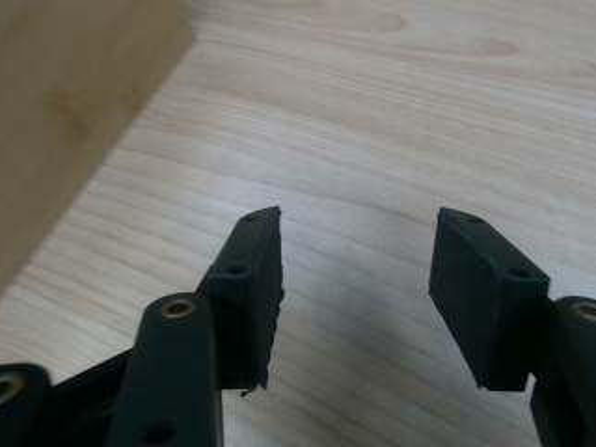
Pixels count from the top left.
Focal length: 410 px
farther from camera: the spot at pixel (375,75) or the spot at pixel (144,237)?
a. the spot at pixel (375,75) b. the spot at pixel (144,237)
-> a
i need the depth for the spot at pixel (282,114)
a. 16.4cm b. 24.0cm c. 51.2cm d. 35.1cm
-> a
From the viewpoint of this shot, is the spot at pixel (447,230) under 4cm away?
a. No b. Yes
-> a
